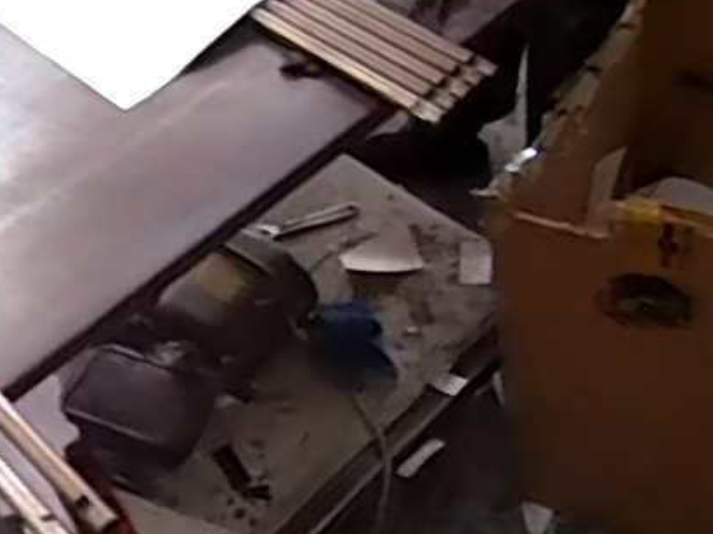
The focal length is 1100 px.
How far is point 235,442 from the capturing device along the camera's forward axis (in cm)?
157.4

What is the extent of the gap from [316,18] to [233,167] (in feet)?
0.64

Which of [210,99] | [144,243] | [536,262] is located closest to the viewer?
[144,243]

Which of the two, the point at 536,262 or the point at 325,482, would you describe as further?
the point at 325,482

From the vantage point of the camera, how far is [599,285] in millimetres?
1236

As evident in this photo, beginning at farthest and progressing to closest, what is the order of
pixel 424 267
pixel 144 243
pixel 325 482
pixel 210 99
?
1. pixel 424 267
2. pixel 325 482
3. pixel 210 99
4. pixel 144 243

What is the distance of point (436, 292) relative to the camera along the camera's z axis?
172.0 cm

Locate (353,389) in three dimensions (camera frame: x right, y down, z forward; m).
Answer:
(-0.004, 0.178, 1.619)

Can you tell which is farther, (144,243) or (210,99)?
(210,99)

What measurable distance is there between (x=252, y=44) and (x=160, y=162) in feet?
0.61

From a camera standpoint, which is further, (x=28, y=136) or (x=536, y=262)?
(x=536, y=262)

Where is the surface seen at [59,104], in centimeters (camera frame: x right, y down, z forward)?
(-29.3, -16.2, 111.3)

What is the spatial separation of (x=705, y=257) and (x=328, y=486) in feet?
2.18

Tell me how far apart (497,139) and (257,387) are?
0.84 metres

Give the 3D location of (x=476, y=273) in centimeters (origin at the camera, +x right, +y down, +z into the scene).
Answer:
(18.9, 0.9, 172.5)

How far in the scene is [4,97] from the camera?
112.6 centimetres

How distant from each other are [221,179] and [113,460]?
635mm

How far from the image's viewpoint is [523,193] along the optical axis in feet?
3.98

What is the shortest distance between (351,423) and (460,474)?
0.32 m

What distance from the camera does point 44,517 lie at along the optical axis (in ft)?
2.58

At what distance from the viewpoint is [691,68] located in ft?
4.79

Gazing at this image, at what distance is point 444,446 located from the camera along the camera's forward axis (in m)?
1.82

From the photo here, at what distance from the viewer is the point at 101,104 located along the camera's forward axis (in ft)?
3.67
